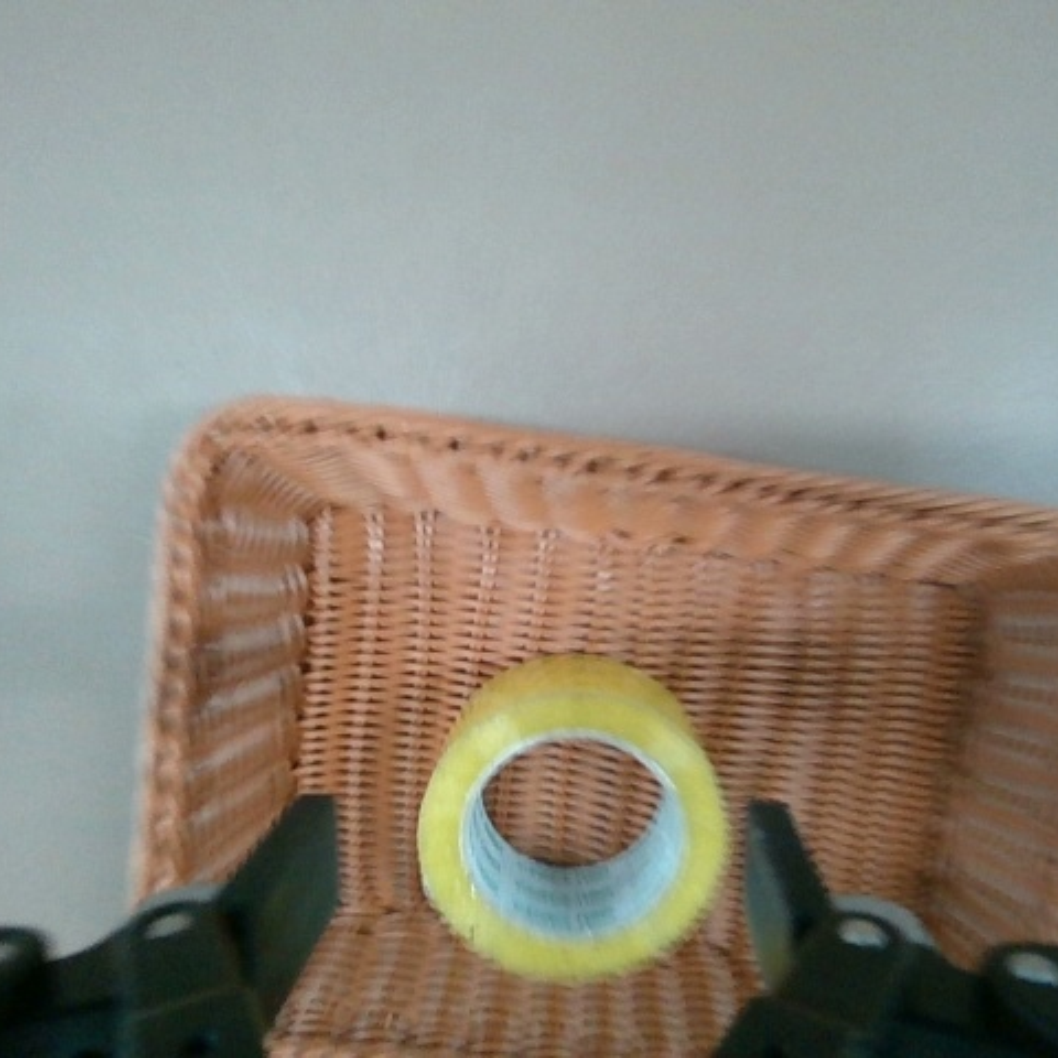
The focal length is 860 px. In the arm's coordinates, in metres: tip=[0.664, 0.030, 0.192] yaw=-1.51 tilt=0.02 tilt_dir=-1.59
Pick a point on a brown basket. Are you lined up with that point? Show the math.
Brown basket: pixel (904, 662)
Going straight down, the gripper lands at: (560, 654)
Offset right in the image ≈ 0.145 m
Offset up in the image ≈ -0.009 m
Image right, in the arm's axes = (cos(yaw), sin(yaw)) = (cos(-1.51), sin(-1.51)) = (0.061, -0.998)
Image up, in the arm's axes = (-sin(yaw), cos(yaw)) = (0.998, 0.061)
Move = offset right · image right + offset up · image up = 0.145 · (0.061, -0.998) + (-0.009) · (0.998, 0.061) = (0.000, -0.145) m
Goal = tip + move = (0.664, 0.030) + (0.000, -0.145) = (0.664, -0.115) m
Length of the move = √(0.000² + (-0.145)²) = 0.145 m
Lined up (within 0.02 m)? 0.145 ≥ 0.02, so no
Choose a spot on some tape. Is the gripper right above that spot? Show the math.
Tape: pixel (556, 924)
Going straight down, the gripper lands at: (560, 654)
Offset right in the image ≈ -0.003 m
Offset up in the image ≈ -0.097 m
Image right, in the arm's axes = (cos(yaw), sin(yaw)) = (cos(-1.51), sin(-1.51)) = (0.061, -0.998)
Image up, in the arm's axes = (-sin(yaw), cos(yaw)) = (0.998, 0.061)
Move = offset right · image right + offset up · image up = -0.003 · (0.061, -0.998) + (-0.097) · (0.998, 0.061) = (-0.097, -0.003) m
Goal = tip + move = (0.664, 0.030) + (-0.097, -0.003) = (0.567, 0.027) m
Length of the move = √((-0.097)² + (-0.003)²) = 0.097 m
Lined up (within 0.02 m)? 0.097 ≥ 0.02, so no
